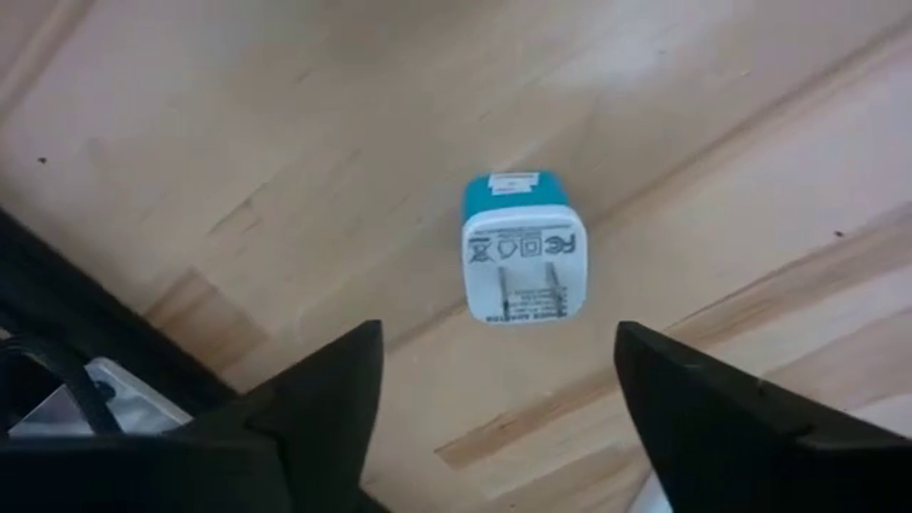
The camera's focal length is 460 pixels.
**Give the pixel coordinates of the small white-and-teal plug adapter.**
523,267

